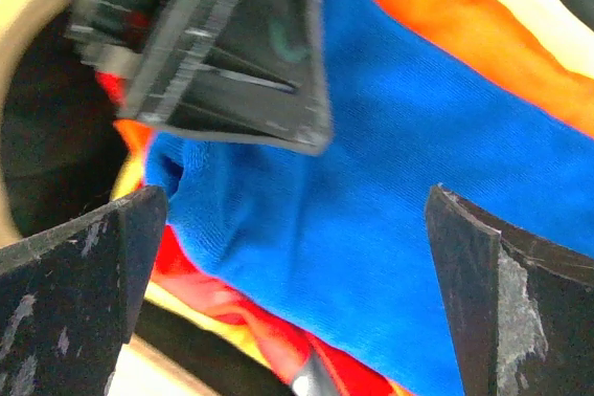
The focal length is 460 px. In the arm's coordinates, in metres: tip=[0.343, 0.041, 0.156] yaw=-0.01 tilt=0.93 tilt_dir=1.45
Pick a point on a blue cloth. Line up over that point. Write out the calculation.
Blue cloth: at (299, 225)
Where the gripper would land: (281, 190)
Gap right in the image ≈ 0.008 m
Gap up in the image ≈ -0.016 m
Image right, in the arm's axes = (cos(yaw), sin(yaw)) = (cos(-0.01), sin(-0.01)) = (1.000, -0.010)
Image up, in the arm's axes = (-sin(yaw), cos(yaw)) = (0.010, 1.000)
Move = gap right · image right + gap up · image up = 0.008 · (1.000, -0.010) + (-0.016) · (0.010, 1.000) = (0.008, -0.016) m
Goal = tip + move = (0.343, 0.041) + (0.008, -0.016) = (0.351, 0.025) m
Length of the move = √(0.008² + (-0.016)²) = 0.018 m
Lined up to begin with (within 0.02 m)? 0.018 < 0.02, so yes
